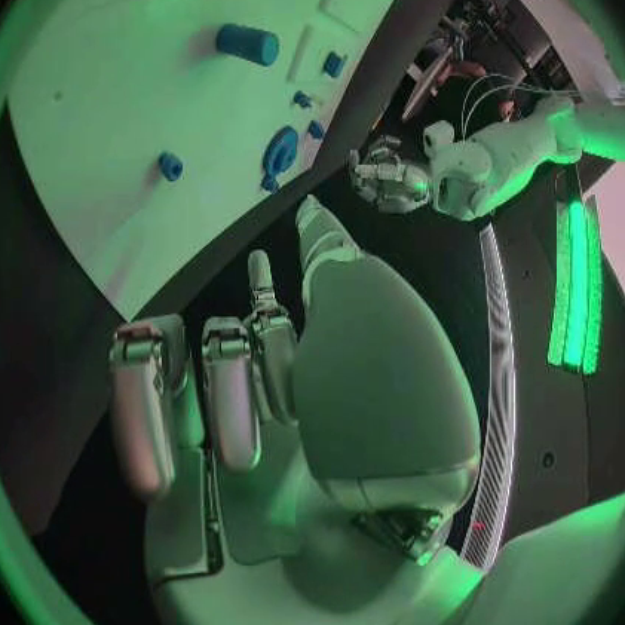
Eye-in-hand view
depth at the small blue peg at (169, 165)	94 mm
